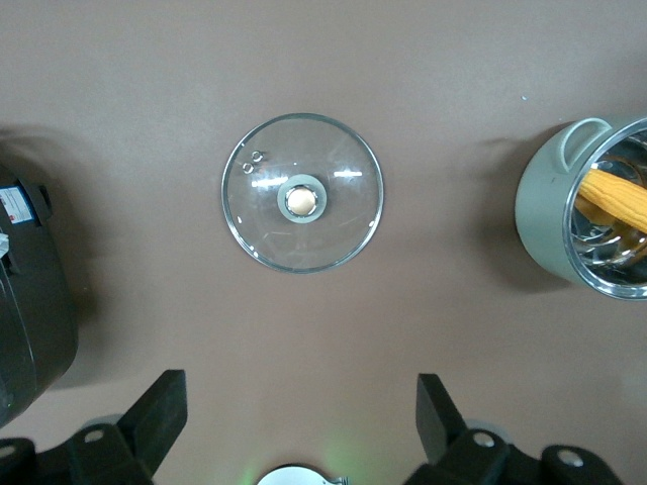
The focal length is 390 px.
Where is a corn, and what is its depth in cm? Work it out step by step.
Location: (612, 197)
Opposite edges: (609, 215), (627, 180)
Span in the image = √((627 - 609)² + (215 - 180)²) = 39 px
Actual span ≈ 4.9 cm
Distance = focal length · actual span / span in the image = 390 · 4.9 / 39 = 49.0 cm
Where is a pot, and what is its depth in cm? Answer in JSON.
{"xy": [541, 217], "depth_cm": 52.9}
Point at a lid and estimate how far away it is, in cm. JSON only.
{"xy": [301, 192], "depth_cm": 53.2}
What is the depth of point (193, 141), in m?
0.56
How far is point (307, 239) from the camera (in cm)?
60.5
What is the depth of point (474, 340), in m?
0.66
